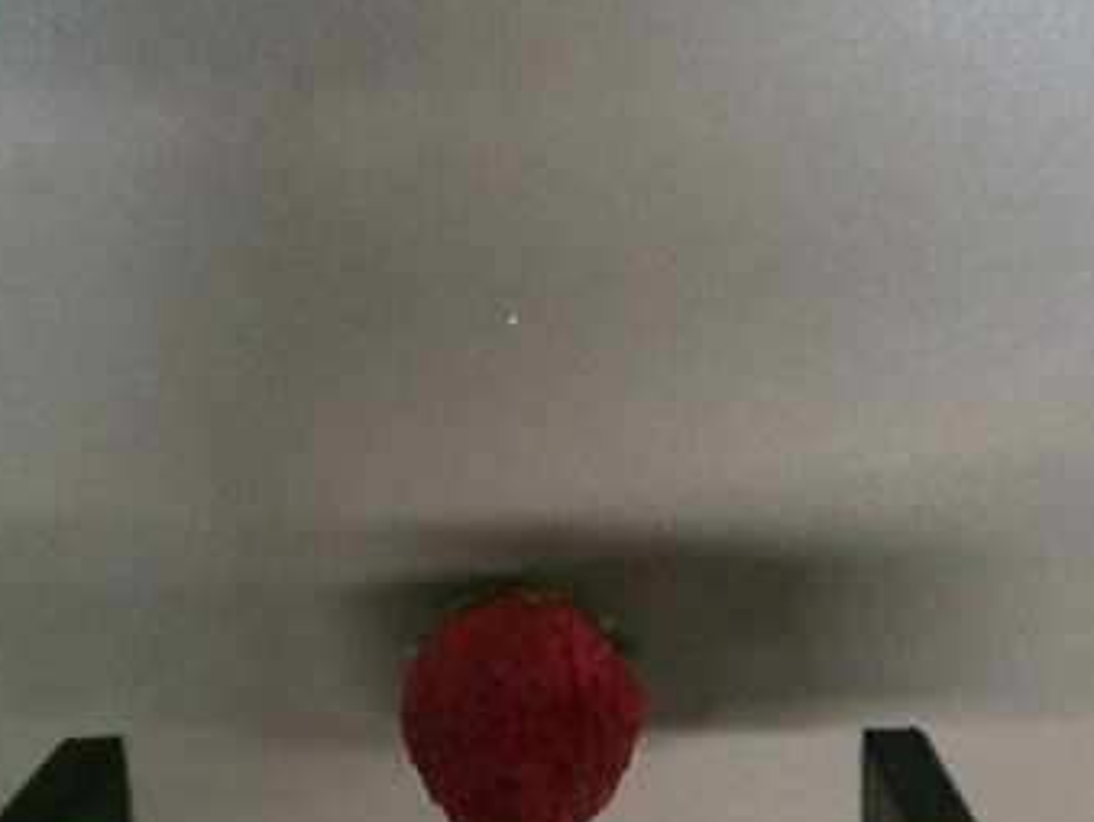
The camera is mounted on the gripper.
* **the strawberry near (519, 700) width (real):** 29 mm
